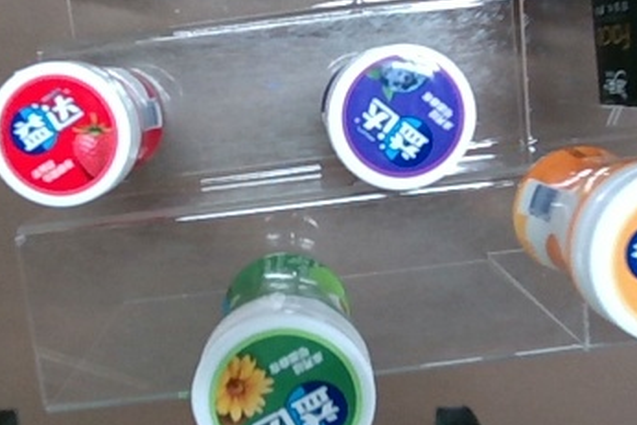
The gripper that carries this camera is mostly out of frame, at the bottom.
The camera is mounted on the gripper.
- Camera view: the green gum left or right of the gripper?
- My answer: right.
